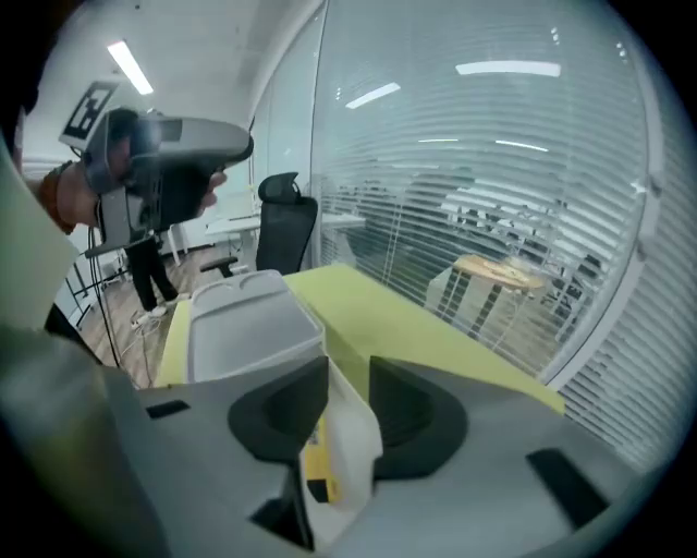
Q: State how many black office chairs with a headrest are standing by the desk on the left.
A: One chair
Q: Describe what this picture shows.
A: A wide-angle view from a gripper shows its dark jaws over a yellow-green table with a pale container, a hand holding another device on the left, and an office with a chair and glass walls with blinds behind.
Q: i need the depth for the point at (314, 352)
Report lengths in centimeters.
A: 21.1 centimeters
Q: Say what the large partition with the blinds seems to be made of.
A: The partition seems to be made of glass.
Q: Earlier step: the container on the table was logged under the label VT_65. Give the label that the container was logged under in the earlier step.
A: The container was logged under the label VT_65.
